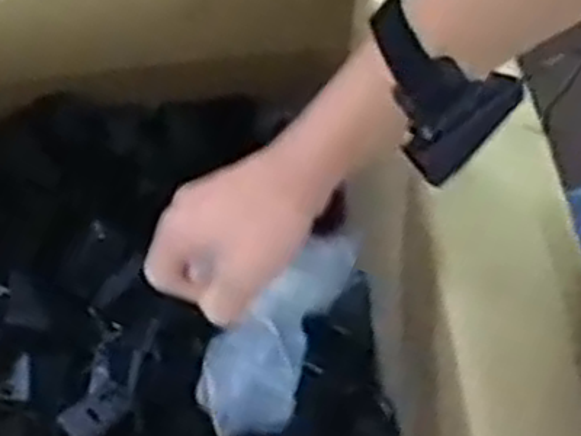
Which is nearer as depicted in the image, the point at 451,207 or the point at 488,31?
the point at 488,31

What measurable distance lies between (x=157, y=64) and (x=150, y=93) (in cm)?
5.7

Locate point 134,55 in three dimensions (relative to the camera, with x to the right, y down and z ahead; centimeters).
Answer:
(-12.1, -12.5, 76.1)

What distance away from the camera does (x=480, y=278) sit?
2.084 ft

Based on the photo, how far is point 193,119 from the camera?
880 mm

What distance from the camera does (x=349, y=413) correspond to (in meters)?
0.774

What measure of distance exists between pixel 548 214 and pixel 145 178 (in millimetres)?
346

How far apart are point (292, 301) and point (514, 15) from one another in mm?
202

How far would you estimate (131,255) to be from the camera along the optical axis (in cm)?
85.3

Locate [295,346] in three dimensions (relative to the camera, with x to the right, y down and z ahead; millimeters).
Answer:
(2, 75, 591)

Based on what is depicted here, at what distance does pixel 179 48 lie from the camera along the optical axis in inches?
29.77

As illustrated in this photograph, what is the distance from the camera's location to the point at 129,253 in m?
0.855

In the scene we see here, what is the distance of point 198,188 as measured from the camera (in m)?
0.569

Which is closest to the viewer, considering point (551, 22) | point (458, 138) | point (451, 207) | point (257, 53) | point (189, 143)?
point (551, 22)

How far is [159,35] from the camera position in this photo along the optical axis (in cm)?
72.4

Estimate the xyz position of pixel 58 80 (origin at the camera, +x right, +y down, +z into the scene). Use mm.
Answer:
(-186, -110, 785)

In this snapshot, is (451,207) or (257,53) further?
(257,53)

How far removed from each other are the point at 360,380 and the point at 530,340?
20.0cm

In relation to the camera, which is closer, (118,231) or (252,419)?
(252,419)

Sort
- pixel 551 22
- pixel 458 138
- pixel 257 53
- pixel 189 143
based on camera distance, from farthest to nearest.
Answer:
1. pixel 189 143
2. pixel 257 53
3. pixel 458 138
4. pixel 551 22

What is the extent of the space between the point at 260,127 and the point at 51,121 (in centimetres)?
18.6

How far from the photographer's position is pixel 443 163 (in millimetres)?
565

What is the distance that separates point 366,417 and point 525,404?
171 mm
